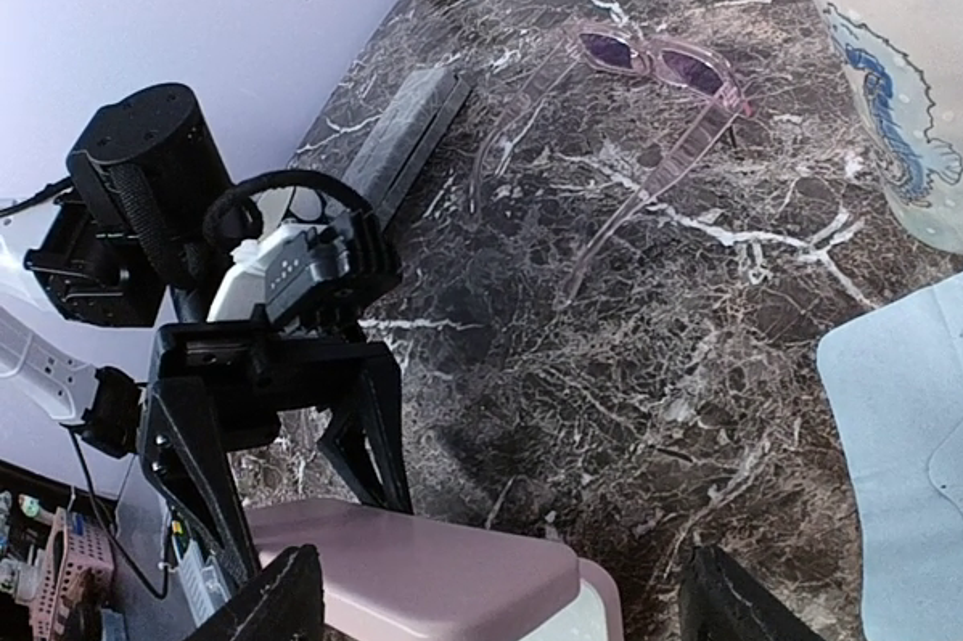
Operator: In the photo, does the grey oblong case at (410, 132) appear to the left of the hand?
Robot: Yes.
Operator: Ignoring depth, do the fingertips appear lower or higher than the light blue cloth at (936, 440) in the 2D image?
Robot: Lower.
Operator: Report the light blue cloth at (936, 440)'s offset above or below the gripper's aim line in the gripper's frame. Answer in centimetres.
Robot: Down 2.0 cm.
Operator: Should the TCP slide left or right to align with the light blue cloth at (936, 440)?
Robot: Right.
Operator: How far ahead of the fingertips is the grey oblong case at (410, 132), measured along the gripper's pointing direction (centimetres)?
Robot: Approximately 39.1 cm.
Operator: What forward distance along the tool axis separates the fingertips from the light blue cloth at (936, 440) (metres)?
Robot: Approximately 0.050 m.
